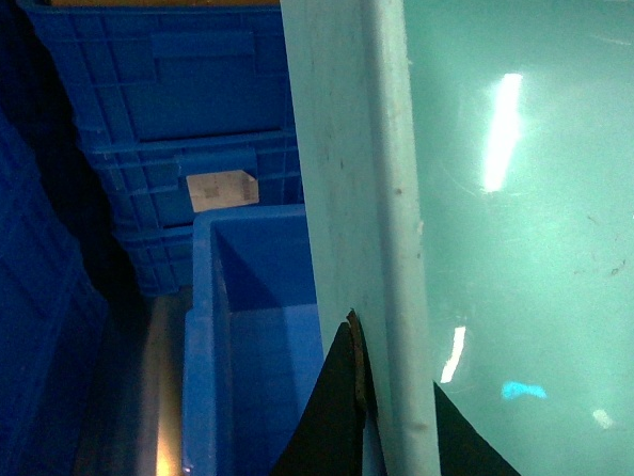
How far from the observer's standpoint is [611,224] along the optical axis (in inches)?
7.22

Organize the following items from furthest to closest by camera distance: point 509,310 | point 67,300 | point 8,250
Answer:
point 67,300, point 8,250, point 509,310

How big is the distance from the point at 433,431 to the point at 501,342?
116mm

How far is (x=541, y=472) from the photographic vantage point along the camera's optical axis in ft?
0.528

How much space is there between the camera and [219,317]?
0.408 meters

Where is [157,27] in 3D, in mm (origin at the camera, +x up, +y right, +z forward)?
(207, -156, 428)

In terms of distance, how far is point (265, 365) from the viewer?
1.684 feet

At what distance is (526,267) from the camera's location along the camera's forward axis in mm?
174

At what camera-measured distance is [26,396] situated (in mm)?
478

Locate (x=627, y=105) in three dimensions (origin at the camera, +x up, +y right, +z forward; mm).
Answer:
(60, 141, 193)

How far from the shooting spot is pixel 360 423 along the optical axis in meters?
0.069

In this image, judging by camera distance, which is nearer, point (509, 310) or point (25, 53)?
point (509, 310)

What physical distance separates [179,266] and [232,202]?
15.9cm

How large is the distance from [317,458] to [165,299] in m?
0.730

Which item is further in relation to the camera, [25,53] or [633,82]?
[25,53]

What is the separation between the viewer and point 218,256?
45.0cm

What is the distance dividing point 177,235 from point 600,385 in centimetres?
56.3

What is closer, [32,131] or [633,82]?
[633,82]

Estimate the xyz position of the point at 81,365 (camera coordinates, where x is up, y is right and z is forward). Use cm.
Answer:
(-18.3, -33.6, 62.3)

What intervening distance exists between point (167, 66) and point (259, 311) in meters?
0.296

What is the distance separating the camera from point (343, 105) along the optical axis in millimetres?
78

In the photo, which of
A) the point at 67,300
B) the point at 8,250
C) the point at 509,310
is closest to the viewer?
the point at 509,310

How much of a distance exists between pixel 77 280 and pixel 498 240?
59.8cm
